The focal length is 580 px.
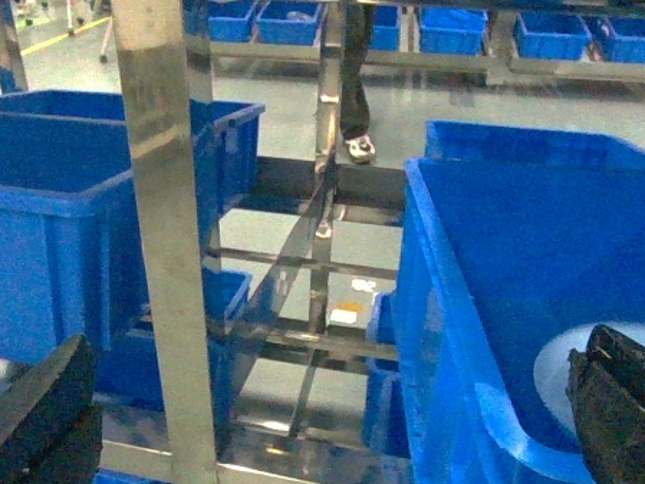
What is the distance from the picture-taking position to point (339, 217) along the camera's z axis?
44.98 inches

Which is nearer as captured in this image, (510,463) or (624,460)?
(624,460)

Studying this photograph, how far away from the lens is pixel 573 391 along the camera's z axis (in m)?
0.109

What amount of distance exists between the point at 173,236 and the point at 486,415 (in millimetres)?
195

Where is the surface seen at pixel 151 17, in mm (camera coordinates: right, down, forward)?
(-83, -109, 274)

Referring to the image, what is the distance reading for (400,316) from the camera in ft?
1.869

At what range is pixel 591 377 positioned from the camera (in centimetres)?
10.0

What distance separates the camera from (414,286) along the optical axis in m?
0.503

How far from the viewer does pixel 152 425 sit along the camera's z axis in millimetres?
473

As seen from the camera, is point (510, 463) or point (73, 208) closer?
point (510, 463)

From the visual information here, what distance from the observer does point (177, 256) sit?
346mm

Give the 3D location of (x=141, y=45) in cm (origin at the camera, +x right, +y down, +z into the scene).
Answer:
(-9.0, -9.8, 28.1)

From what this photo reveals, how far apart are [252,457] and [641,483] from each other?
0.405 meters

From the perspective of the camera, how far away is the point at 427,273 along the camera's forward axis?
0.445 meters

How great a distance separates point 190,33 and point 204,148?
2.59 inches

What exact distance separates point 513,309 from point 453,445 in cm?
36.6

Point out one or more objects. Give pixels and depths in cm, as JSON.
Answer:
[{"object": "silver-grey steel rack", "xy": [161, 227], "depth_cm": 33.7}]

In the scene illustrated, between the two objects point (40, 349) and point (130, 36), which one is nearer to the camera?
point (130, 36)
